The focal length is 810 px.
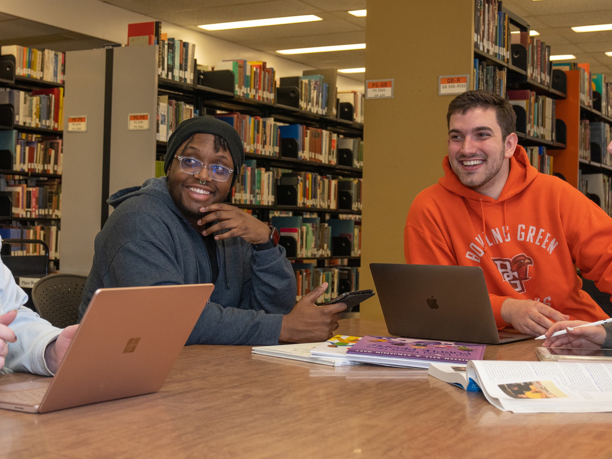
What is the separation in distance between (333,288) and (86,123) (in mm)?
3160

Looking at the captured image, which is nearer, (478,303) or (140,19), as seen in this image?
(478,303)

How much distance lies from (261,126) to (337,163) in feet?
4.66

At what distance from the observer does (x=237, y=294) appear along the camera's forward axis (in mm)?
2273

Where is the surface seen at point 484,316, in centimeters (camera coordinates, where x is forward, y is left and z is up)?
(189, -41, -20)

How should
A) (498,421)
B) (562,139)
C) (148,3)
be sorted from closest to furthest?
(498,421) → (562,139) → (148,3)

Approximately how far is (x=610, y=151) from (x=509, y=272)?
2.24 feet

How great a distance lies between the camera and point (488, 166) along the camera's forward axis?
266 centimetres

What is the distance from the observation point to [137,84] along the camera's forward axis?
480cm

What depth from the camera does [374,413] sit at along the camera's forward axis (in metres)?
1.18

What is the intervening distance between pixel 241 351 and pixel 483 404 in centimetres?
64

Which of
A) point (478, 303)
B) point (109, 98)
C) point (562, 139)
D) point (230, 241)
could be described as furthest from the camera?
point (562, 139)

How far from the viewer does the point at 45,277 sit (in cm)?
227

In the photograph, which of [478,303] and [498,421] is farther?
[478,303]

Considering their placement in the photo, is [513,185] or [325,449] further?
[513,185]

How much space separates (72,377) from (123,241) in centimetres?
96

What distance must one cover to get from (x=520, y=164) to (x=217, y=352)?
1.46 meters

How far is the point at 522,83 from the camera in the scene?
5.49 meters

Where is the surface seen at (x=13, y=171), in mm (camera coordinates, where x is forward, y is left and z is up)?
(6152, 2284, 453)

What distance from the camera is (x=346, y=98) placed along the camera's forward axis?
816 cm

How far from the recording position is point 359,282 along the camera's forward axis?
472cm

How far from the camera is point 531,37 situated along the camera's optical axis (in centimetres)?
557

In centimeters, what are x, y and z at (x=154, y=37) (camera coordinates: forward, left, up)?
(515, 98, 124)
